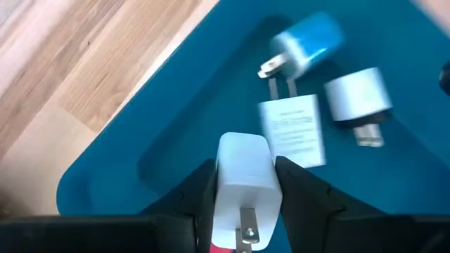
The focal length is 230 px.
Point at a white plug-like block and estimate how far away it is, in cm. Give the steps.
Position in the image: (242, 176)
Edge pixels: (216, 191), (282, 195)
Span in pixels = √((282 − 216)² + (195 − 191)²) = 66 px
Actual span ≈ 2.5 cm
Distance = focal length × actual span / span in pixels = 230 × 2.5 / 66 = 8.7 cm
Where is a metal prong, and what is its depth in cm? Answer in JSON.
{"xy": [246, 235], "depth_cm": 8.2}
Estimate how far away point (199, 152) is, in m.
0.173
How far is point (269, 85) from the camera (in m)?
0.172
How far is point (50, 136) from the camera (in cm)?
17.0
